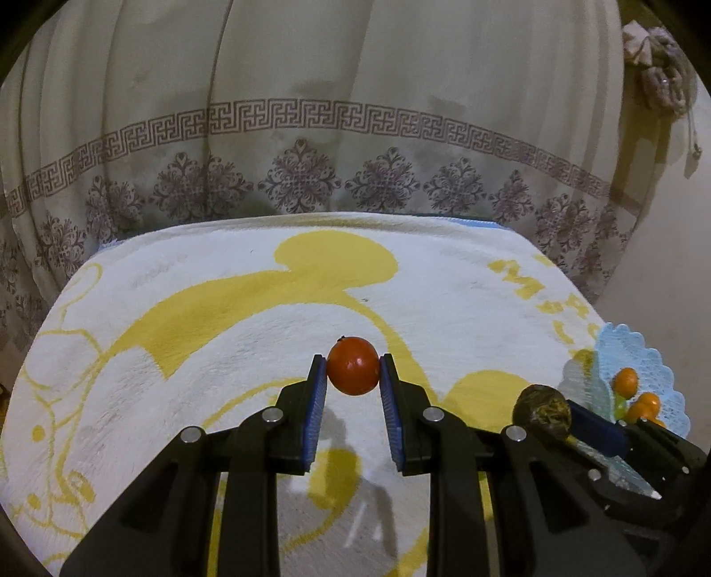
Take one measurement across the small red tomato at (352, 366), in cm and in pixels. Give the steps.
Real size ≈ 2.7 cm
Endpoints: (352, 395), (354, 337)
Apparent size = √((354 − 352)² + (395 − 337)²) = 58 px
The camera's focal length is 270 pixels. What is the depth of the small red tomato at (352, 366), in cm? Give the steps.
Depth = focal length × real size / apparent size = 270 × 2.7 / 58 = 12.6 cm
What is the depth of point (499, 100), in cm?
36.9
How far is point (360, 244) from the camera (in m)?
0.373
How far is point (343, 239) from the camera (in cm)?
37.7
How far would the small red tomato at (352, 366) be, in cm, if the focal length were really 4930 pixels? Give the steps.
Depth = focal length × real size / apparent size = 4930 × 2.7 / 58 = 229.5 cm
